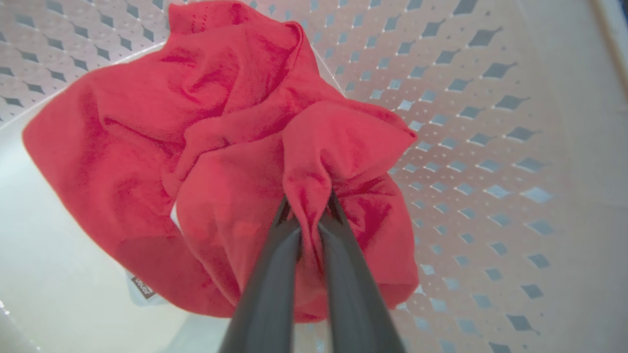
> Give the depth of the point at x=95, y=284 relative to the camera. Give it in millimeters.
151 mm.
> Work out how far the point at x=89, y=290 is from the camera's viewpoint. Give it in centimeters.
15.0 cm.
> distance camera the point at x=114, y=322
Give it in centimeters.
15.2 cm.
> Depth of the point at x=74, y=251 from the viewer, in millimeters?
148 mm.
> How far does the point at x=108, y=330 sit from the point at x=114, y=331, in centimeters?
0.4 cm.
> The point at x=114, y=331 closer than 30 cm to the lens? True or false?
True.
